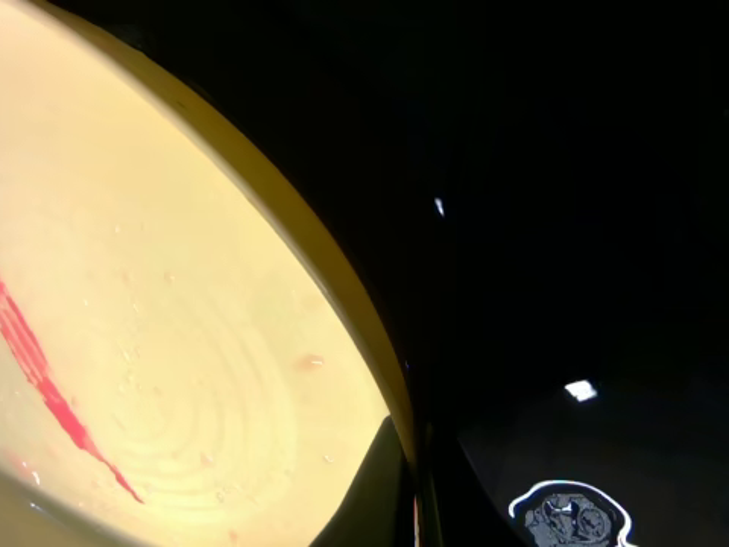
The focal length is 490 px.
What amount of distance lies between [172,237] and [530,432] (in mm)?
81

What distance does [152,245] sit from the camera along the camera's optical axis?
10.7 cm

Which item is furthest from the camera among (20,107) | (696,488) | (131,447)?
(131,447)

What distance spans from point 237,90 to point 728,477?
0.356ft

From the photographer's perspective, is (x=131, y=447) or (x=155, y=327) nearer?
(x=155, y=327)

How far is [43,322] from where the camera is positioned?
5.40 inches

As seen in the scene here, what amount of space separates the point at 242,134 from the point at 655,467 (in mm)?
96

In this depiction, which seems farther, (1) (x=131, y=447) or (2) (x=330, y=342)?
(1) (x=131, y=447)

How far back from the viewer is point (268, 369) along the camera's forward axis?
11.2 cm

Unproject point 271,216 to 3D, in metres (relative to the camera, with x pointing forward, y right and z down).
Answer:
(0.092, -0.017, -0.010)

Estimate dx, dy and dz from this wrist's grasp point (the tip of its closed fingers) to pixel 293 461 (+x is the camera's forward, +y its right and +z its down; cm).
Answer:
(2.7, -2.4, 1.1)

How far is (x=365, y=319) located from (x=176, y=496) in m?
0.101

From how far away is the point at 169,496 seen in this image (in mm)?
155

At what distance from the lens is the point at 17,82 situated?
0.105 m

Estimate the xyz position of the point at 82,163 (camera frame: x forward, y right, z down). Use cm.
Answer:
(10.7, -5.9, -2.3)

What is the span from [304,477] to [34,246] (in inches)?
3.35

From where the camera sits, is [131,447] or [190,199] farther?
[131,447]

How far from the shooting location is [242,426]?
124 millimetres

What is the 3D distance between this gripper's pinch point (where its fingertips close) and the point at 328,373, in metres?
0.022

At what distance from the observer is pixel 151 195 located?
0.335 feet

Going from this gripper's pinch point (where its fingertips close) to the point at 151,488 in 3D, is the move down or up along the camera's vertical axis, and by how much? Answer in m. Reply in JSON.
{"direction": "down", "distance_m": 0.032}

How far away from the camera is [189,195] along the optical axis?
0.323 feet

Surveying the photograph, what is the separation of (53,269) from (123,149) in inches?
1.66

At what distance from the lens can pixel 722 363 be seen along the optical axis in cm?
7.2

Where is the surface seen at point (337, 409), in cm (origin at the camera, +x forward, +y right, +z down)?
(10.8, -0.6, 2.9)

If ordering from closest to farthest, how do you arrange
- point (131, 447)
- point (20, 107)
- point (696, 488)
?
point (696, 488), point (20, 107), point (131, 447)

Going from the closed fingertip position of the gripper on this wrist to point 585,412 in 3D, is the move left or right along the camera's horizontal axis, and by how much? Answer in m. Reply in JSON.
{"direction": "right", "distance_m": 0.032}
